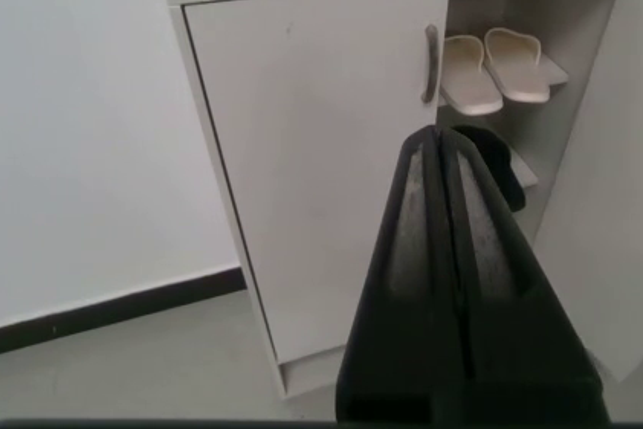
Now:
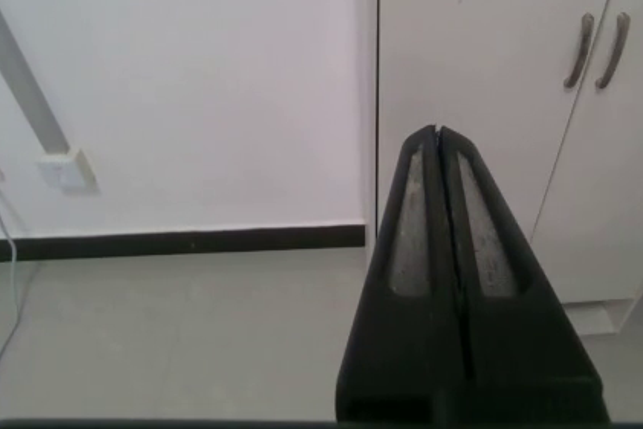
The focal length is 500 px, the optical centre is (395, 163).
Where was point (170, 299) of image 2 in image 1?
[34, 400]
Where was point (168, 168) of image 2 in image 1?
[2, 251]
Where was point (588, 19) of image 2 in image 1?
[432, 29]
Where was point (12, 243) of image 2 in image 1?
out of view
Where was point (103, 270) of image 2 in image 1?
out of view
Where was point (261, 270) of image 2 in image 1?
[144, 340]
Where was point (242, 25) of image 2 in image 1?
[55, 76]
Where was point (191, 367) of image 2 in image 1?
out of view
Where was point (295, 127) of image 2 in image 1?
[149, 178]
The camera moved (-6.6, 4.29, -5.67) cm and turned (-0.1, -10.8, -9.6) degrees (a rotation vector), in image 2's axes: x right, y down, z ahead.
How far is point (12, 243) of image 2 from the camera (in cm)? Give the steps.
In image 1: out of view, so can't triangulate
Depth by eye ≈ 121.5 cm
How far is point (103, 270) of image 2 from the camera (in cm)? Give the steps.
In image 1: out of view, so can't triangulate
Depth by eye ≈ 124.9 cm
